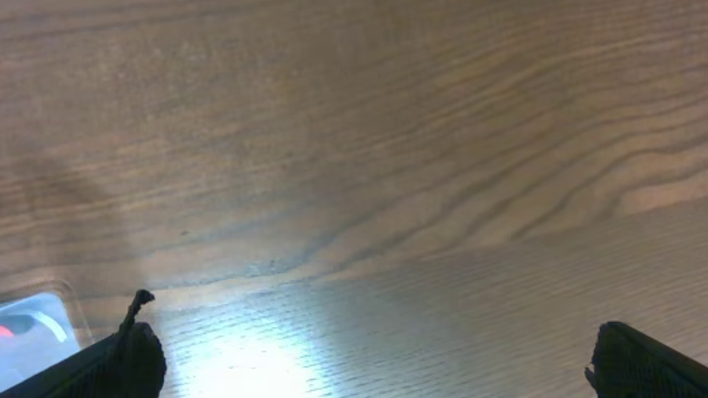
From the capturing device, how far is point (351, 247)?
0.314 meters

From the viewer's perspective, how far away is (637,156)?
0.315 meters

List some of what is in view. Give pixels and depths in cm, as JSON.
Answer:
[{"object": "bare table", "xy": [418, 113], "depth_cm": 30.6}]

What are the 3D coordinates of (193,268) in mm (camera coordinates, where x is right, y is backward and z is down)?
(-109, -312, 47)

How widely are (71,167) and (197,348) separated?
0.485 ft

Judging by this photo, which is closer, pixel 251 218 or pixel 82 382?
pixel 82 382

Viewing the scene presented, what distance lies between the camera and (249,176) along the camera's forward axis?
30.7 cm

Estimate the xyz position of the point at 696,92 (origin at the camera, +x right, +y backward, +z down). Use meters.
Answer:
(0.248, -0.312, -0.077)

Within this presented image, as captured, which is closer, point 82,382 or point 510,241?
point 82,382

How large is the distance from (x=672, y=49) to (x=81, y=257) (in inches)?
17.13

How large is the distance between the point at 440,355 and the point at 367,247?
9.7 cm

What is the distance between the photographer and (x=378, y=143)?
30.7 cm

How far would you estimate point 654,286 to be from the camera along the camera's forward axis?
1.069 ft

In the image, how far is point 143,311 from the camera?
1.030ft

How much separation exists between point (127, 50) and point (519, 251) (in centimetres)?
29.9

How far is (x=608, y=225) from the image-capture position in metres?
0.319

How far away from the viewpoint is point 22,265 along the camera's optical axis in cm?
30.8
